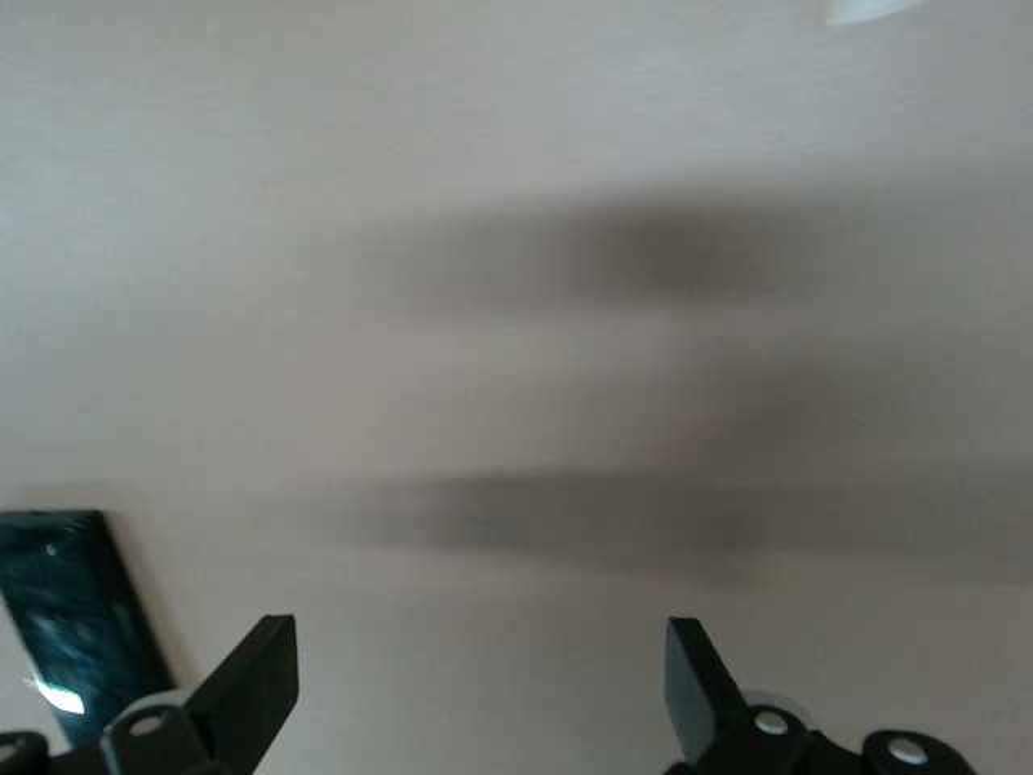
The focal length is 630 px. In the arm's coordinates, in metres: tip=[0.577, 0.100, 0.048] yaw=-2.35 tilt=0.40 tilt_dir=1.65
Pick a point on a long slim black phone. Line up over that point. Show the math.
Long slim black phone: at (73, 607)
Going straight down, the gripper lands at: (533, 520)
Offset right in the image ≈ -0.210 m
Offset up in the image ≈ -0.070 m
Image right, in the arm's axes = (cos(yaw), sin(yaw)) = (cos(-2.35), sin(-2.35)) = (-0.703, -0.711)
Image up, in the arm's axes = (-sin(yaw), cos(yaw)) = (0.711, -0.703)
Move = offset right × image right + offset up × image up = -0.210 × (-0.703, -0.711) + (-0.070) × (0.711, -0.703) = (0.098, 0.199) m
New position = tip + move = (0.577, 0.100) + (0.098, 0.199) = (0.675, 0.299) m
Distance to move = √(0.098² + 0.199²) = 0.222 m
Lined up before moving (within 0.02 m)? 0.222 ≥ 0.02, so no
